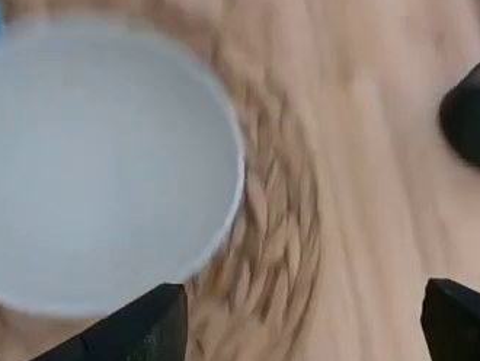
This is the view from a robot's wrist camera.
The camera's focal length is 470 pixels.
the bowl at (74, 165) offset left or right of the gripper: 11.6 centimeters to the left
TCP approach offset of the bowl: 15.4 centimeters
